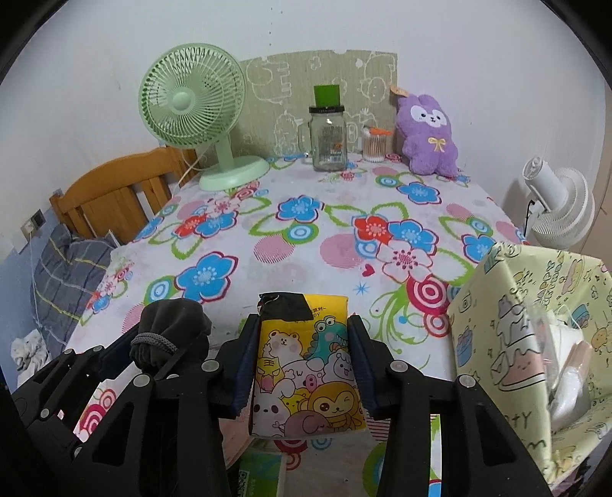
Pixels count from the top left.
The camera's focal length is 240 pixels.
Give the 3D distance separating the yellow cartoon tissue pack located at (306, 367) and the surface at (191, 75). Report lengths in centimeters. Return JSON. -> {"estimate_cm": 44.3}
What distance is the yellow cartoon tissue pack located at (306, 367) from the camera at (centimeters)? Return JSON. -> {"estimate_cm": 9.7}
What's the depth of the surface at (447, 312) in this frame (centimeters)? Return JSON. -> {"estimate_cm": 18.6}
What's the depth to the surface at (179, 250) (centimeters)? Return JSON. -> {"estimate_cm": 32.4}
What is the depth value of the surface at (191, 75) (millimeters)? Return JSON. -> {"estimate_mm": 267}
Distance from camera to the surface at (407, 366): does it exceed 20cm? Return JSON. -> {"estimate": false}
